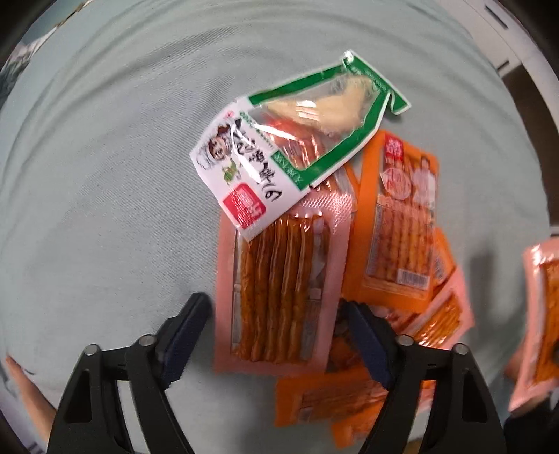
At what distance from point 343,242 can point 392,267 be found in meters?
0.032

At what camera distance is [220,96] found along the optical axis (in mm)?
104

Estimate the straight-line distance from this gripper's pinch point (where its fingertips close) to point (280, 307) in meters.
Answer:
0.029

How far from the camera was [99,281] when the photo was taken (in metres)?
0.096

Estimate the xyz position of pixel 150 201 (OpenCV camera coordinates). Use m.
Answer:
(-0.068, -0.020, 0.101)

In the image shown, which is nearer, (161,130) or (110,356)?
(110,356)

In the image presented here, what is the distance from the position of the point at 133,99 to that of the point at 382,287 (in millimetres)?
195

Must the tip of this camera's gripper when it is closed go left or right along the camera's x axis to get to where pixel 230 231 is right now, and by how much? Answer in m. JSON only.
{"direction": "left", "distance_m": 0.022}

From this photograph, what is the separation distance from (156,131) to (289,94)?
0.080m

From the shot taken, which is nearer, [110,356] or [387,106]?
[110,356]

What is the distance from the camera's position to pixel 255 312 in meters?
0.101

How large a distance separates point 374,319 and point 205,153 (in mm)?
115

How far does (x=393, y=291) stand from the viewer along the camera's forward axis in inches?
3.99

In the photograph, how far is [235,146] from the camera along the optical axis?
10.0 centimetres

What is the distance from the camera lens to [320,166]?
9.8cm

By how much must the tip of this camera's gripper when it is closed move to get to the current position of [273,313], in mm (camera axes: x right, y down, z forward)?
(-1, 1, -30)

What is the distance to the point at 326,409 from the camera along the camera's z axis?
0.097 metres

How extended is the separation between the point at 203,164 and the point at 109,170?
6.5cm

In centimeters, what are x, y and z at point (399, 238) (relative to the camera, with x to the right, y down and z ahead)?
(6.5, 0.0, 10.3)

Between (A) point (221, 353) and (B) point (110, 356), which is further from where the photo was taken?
(A) point (221, 353)

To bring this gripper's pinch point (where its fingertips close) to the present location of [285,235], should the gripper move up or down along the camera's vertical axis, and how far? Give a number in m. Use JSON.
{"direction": "up", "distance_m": 0.036}

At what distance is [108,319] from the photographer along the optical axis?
3.77 inches

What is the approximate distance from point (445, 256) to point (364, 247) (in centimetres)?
6.6

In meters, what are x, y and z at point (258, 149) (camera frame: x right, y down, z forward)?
(-0.009, -0.043, 0.099)

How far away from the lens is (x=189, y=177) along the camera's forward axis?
4.03 inches
